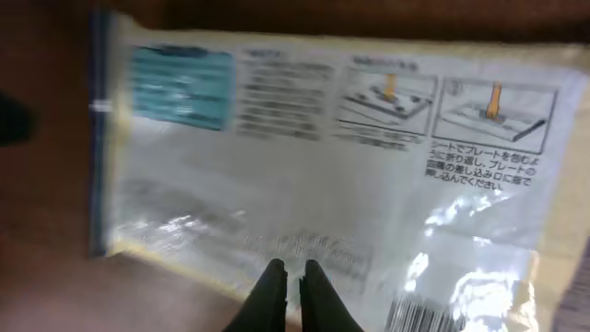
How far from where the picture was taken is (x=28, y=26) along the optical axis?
214 millimetres

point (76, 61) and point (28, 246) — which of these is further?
point (28, 246)

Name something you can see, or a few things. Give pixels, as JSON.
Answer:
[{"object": "barcode", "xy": [420, 317]}, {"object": "package", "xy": [323, 158]}]

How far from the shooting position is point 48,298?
257 mm

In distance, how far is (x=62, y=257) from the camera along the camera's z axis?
24.1 cm

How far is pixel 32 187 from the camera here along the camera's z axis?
0.242 m

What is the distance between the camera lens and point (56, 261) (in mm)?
244

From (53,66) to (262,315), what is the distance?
24.5 cm

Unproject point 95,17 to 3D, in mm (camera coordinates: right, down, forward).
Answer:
(-125, -94, 188)

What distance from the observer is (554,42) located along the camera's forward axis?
108mm

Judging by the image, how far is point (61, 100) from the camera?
213 mm

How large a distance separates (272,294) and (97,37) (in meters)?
0.197

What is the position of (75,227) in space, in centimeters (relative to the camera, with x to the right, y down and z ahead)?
(-16.7, 4.8, 22.8)

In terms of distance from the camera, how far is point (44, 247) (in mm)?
248

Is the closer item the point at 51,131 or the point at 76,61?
the point at 76,61

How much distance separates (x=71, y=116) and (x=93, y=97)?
29 mm

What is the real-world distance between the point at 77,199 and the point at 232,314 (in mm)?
146
